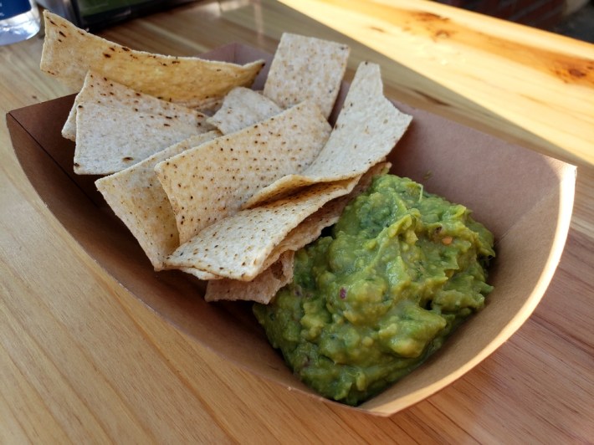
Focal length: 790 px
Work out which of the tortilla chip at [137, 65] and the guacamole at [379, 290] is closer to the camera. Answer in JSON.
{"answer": "guacamole"}
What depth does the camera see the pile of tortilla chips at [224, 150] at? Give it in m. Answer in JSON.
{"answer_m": 0.285}
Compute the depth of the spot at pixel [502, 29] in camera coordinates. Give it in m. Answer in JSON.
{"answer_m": 0.411}
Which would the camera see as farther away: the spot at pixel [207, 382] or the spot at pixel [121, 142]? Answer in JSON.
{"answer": "spot at pixel [121, 142]"}
